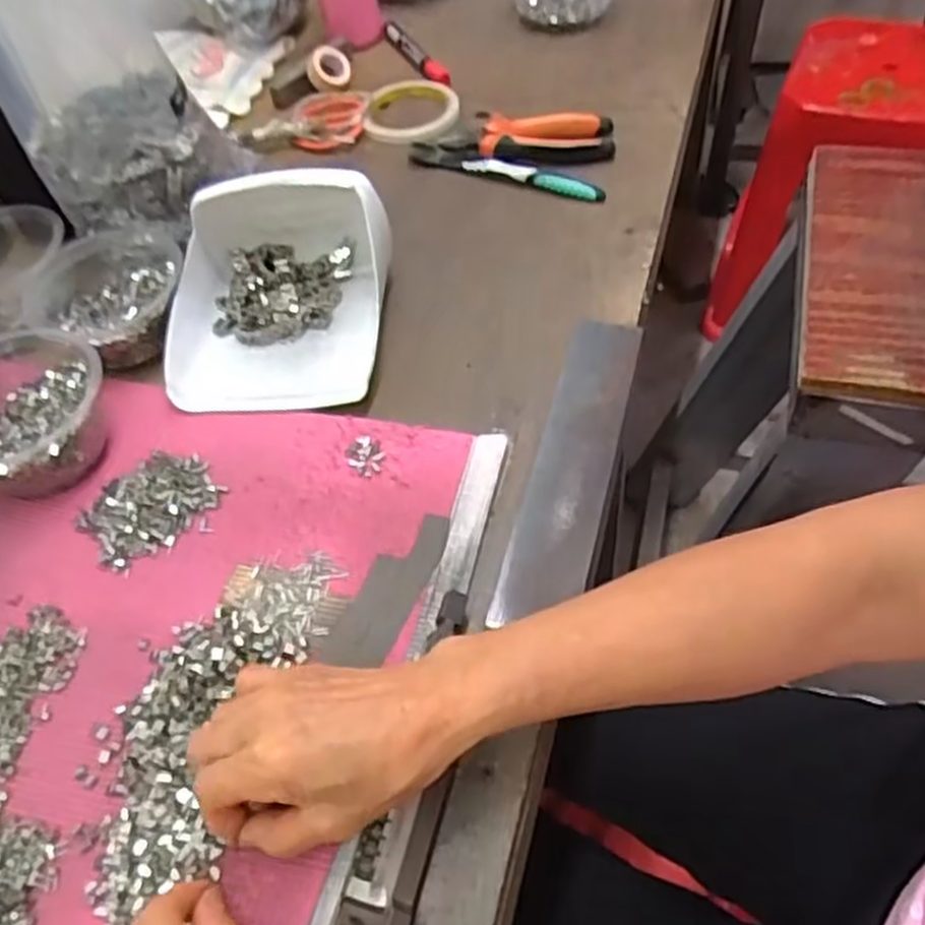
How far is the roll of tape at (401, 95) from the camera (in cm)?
77.8
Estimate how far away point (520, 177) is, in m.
0.691
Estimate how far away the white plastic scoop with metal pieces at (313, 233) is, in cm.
57.8
